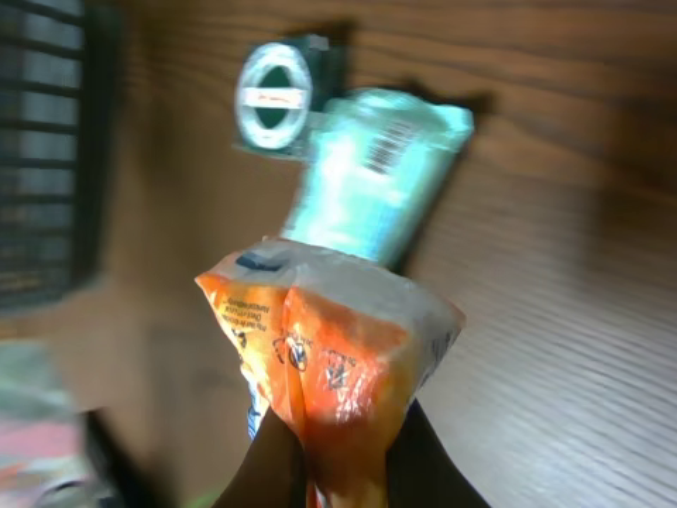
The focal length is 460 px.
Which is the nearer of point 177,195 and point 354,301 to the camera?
point 354,301

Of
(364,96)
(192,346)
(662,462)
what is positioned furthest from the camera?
(192,346)

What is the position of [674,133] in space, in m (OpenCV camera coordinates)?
(0.106, -0.038, 0.145)

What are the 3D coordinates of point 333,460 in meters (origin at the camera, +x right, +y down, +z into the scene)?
(-0.001, 0.034, 0.075)

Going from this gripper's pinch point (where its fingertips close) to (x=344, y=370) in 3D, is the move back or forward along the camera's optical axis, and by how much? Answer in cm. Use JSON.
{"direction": "back", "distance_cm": 2.1}

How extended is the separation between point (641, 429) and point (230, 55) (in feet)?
1.027

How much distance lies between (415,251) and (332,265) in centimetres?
12.7

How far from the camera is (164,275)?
41.1 cm

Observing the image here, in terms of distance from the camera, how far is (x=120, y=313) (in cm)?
49.4

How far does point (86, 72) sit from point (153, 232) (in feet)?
0.581

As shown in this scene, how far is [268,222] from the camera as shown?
0.971 ft

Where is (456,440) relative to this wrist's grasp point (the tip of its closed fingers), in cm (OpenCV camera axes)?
(5.5, 4.9, 11.1)

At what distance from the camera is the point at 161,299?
0.418 meters

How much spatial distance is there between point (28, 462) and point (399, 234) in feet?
3.475

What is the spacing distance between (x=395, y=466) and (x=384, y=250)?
139mm

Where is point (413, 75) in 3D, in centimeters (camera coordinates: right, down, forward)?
(3.5, -8.3, 21.2)

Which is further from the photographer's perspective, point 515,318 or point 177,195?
point 177,195

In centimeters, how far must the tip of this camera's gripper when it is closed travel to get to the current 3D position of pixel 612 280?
11.9

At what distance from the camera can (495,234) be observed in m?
0.188

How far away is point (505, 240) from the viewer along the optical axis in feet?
0.608

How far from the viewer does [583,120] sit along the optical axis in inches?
6.43

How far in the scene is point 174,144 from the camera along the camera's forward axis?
1.263 feet

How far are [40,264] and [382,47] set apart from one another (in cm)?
43.7

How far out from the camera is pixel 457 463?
0.205 m

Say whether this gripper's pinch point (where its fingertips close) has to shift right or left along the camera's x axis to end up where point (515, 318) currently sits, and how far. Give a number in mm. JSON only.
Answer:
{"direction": "right", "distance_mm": 73}

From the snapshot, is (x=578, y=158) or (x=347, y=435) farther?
(x=578, y=158)

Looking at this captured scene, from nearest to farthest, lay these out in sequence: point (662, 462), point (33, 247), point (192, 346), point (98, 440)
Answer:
1. point (662, 462)
2. point (192, 346)
3. point (33, 247)
4. point (98, 440)
